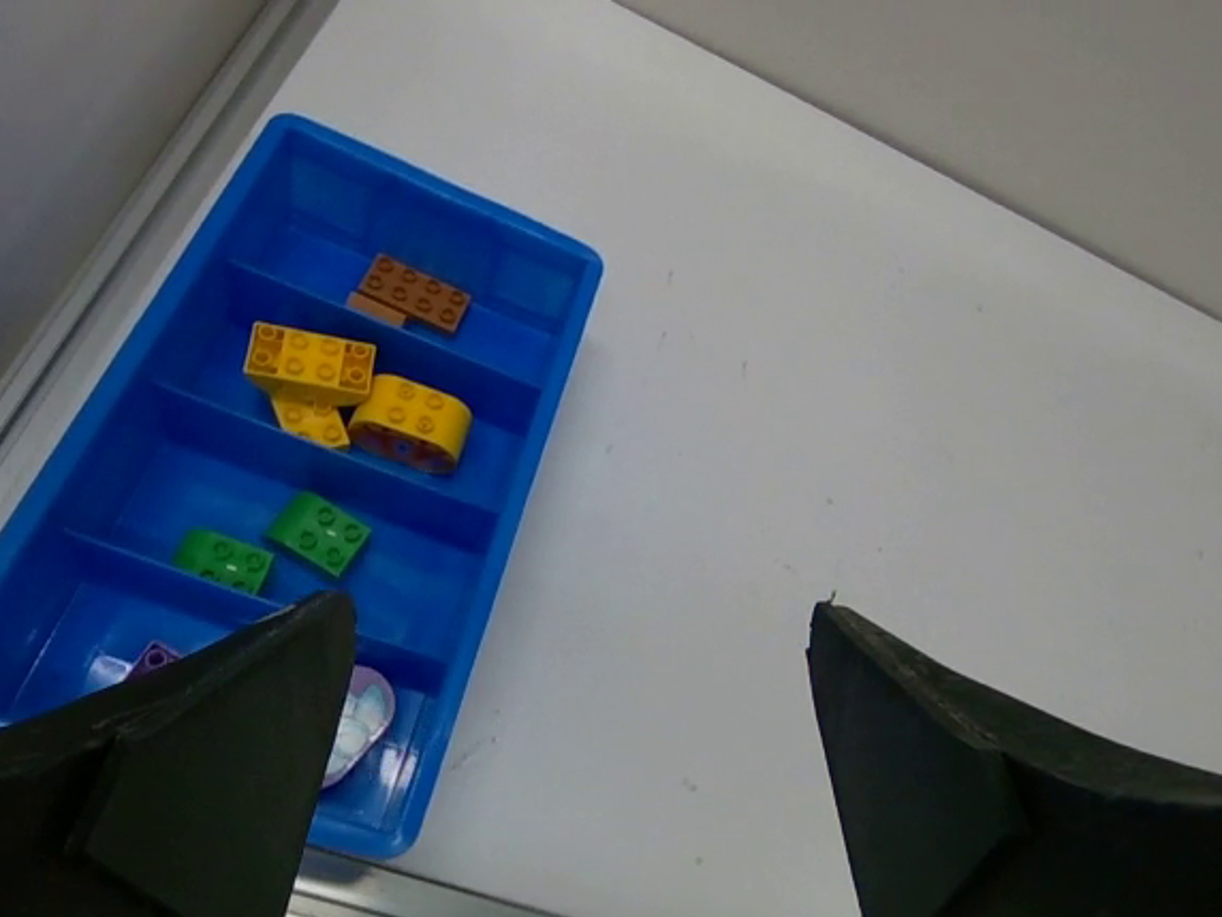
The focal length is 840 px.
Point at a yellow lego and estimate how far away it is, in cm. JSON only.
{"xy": [413, 426], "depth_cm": 45.5}
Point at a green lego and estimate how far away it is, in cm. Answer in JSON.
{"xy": [315, 529], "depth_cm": 43.5}
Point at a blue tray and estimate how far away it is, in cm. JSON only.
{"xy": [176, 447], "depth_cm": 44.7}
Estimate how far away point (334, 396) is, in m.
0.452
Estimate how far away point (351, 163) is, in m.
0.471
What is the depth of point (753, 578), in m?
0.543
